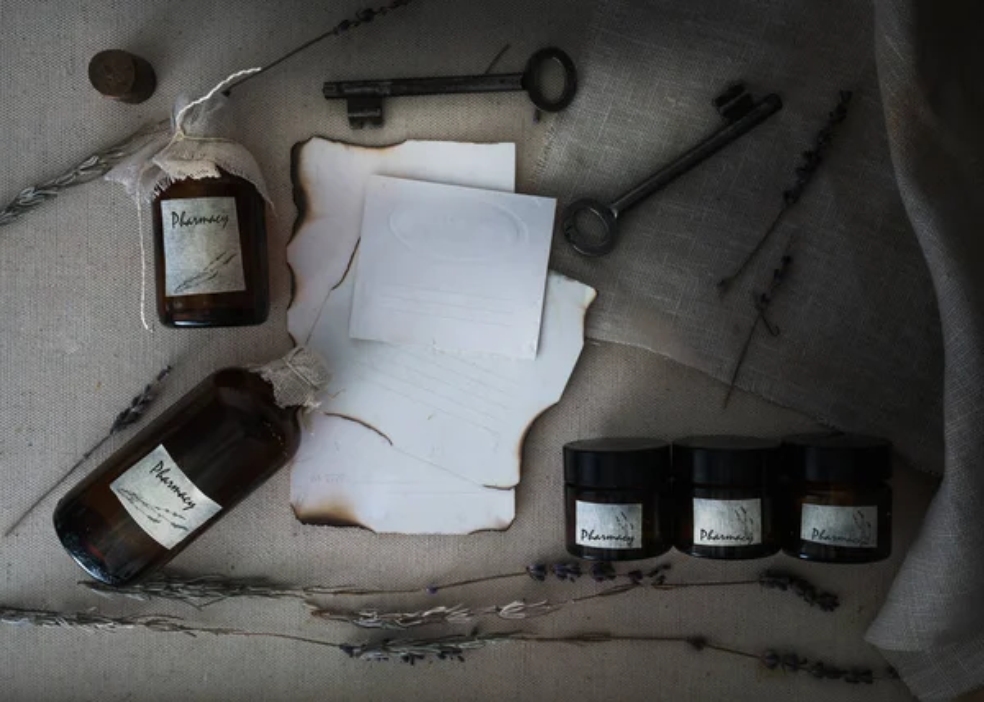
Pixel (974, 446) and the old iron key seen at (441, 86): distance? 24.3 cm.
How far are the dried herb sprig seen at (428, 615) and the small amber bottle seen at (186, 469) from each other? 11.6 cm.
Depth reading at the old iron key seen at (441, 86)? 50.0 cm.
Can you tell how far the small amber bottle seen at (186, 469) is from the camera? 47.0 cm.
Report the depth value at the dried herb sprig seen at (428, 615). 51.3 cm.
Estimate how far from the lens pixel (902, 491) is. 51.1 cm.
